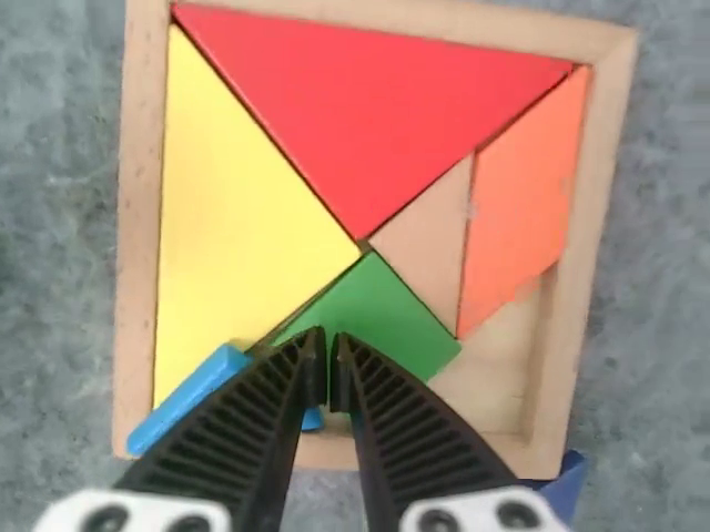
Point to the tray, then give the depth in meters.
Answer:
(138, 165), 0.123 meters

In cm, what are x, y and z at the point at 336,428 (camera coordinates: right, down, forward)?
(-0.8, 4.5, 13.9)

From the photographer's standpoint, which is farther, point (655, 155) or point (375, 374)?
point (655, 155)

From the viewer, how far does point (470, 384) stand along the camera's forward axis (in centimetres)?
14.6

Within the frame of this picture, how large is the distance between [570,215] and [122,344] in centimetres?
12.1

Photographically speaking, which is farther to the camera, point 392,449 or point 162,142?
point 162,142

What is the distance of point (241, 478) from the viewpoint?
82 mm

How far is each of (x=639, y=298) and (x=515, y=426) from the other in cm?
5.3

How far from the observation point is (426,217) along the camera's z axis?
130 millimetres

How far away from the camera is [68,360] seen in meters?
0.136

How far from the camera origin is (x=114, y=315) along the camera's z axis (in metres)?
0.135

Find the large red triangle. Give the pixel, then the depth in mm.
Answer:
(377, 122), 126 mm

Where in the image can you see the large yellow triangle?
(239, 245)

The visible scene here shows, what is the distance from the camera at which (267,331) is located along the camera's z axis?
0.132 metres

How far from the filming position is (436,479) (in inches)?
3.28

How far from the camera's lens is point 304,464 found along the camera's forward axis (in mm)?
136

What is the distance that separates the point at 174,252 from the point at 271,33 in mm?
59

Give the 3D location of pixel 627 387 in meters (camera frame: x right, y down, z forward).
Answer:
(0.079, 0.037, 0.152)

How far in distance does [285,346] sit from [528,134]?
8.1cm

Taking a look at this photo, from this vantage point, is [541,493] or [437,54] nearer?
[437,54]
